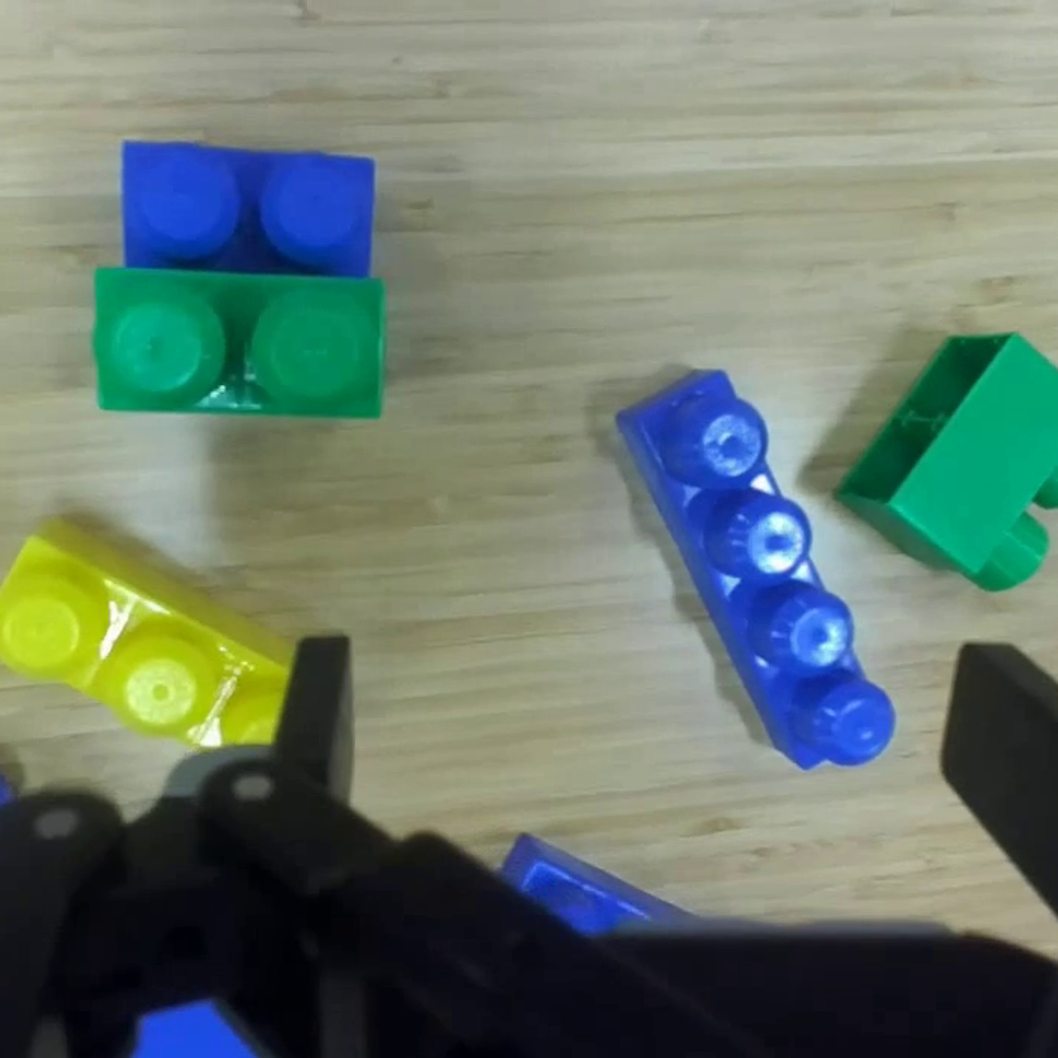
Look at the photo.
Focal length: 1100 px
Operator: Compared with the blue building block at [696, 431], is the hollow green plastic brick at [989, 449] further right or left in the photo?
Robot: right
Operator: I'm curious, is the blue building block at [696, 431] narrower than 5.8 centimeters?
Robot: yes
